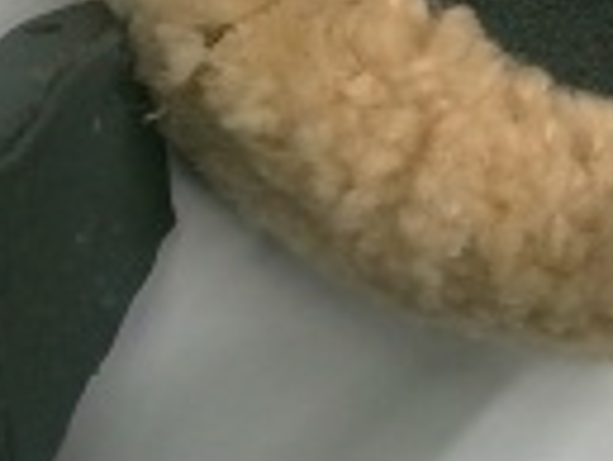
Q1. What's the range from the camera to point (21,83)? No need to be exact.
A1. 8 cm

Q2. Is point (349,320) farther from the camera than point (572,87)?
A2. yes

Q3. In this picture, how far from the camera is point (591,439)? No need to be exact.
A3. 12 cm

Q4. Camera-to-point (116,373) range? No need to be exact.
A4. 10 cm

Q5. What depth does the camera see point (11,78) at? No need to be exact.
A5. 8 cm

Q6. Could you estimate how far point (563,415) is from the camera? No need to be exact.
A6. 12 cm

